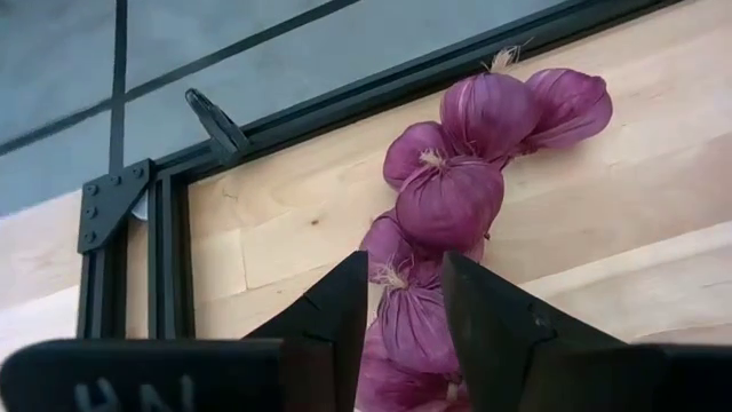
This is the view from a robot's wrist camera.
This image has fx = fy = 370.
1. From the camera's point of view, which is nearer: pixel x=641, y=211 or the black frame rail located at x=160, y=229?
pixel x=641, y=211
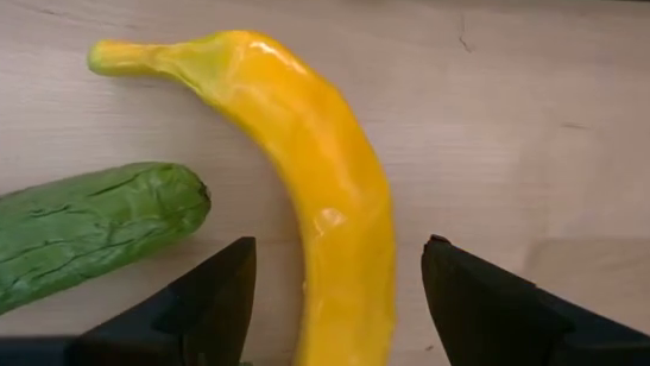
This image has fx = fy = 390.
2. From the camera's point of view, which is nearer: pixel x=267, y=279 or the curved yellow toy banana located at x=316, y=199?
curved yellow toy banana located at x=316, y=199
